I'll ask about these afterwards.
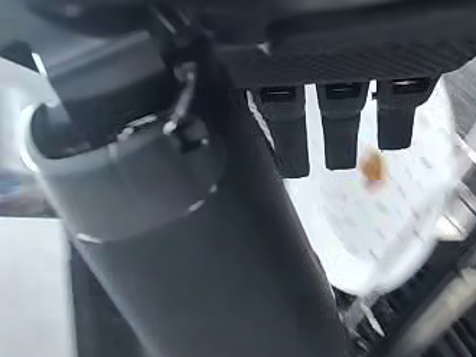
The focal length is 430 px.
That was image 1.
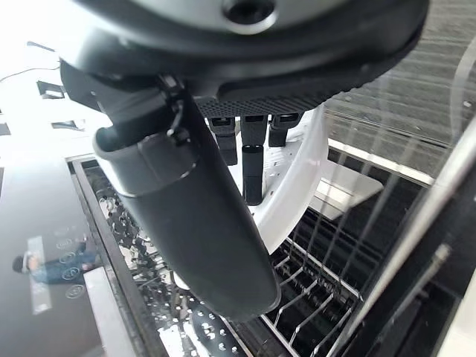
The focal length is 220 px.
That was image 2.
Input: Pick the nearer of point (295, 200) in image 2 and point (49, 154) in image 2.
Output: point (295, 200) in image 2
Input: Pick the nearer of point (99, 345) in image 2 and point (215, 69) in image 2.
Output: point (215, 69) in image 2
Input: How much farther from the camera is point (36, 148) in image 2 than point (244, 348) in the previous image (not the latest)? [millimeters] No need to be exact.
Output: 386 millimeters
